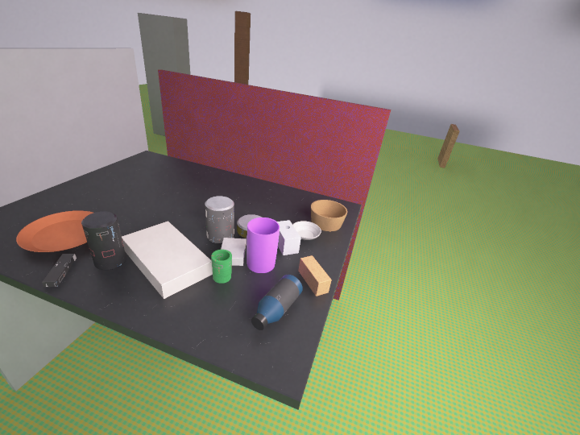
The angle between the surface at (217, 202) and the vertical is 90°.
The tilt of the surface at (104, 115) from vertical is 0°.
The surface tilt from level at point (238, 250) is 0°.
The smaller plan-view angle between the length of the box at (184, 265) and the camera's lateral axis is 44°.
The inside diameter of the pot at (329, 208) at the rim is 10.8 cm.
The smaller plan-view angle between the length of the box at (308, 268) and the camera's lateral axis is 65°.
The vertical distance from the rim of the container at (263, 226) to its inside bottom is 10.9 cm.
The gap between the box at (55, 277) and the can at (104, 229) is 4.5 cm.
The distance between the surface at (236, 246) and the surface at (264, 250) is 11.0 cm.
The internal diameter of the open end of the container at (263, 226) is 7.1 cm.
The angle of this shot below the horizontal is 32°.
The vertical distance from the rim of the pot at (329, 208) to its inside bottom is 4.8 cm.
